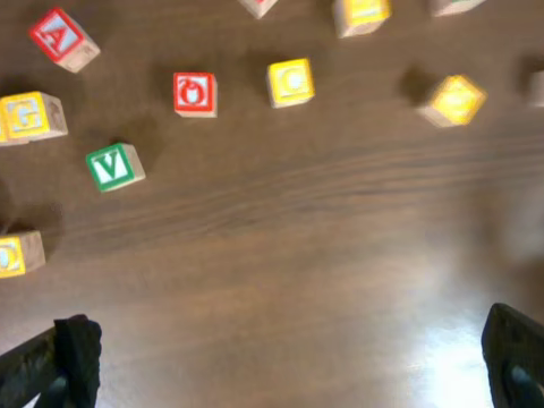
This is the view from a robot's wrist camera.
- Sweeping your gaze from the left side of the picture, which of the yellow cube near (288, 74) or the green-framed block near (115, 164) would you notice later?
= the yellow cube
- Sliding the green-framed block near (115, 164) toward the yellow cube near (288, 74)? Push it left or right, as the camera sees it?
= right
- Does a rightward nudge carry the yellow block near (1, 251) away from the centre or toward the centre of the image?
= toward the centre
